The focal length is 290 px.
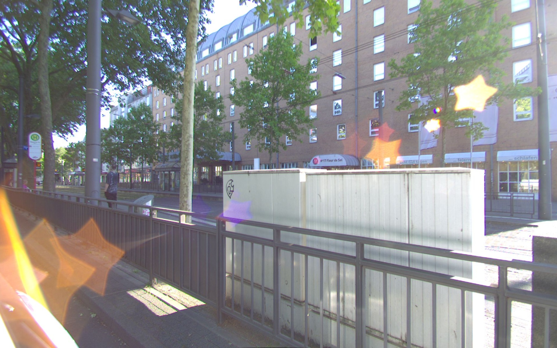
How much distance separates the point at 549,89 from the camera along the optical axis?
37.7ft

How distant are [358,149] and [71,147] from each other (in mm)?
67794

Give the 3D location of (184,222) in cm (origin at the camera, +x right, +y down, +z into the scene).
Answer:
(-296, 160, 960)

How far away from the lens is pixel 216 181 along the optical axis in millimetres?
46435

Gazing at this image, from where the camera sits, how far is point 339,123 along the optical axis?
106 feet

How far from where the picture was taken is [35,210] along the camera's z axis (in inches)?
367

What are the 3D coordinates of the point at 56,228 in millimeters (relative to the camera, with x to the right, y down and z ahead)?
(-5434, 1338, 7237)

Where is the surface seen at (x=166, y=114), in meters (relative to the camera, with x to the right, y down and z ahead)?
(-22.82, -12.10, 61.14)

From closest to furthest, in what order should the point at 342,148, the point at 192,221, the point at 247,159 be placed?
the point at 192,221 < the point at 342,148 < the point at 247,159

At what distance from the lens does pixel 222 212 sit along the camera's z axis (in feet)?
46.7

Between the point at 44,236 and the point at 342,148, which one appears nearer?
the point at 44,236

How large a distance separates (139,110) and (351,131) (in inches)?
1104

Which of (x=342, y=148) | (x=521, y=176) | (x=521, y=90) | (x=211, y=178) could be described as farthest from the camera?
(x=211, y=178)

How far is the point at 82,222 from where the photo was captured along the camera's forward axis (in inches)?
230

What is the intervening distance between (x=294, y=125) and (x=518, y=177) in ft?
57.8

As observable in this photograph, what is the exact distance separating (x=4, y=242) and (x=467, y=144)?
2861 centimetres

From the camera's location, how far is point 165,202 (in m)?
22.0

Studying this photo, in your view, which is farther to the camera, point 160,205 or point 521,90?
point 160,205

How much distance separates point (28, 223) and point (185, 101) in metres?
8.31

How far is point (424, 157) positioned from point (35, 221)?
89.5 feet

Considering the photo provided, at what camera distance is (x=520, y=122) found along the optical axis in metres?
21.9

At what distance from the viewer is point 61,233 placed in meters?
7.19
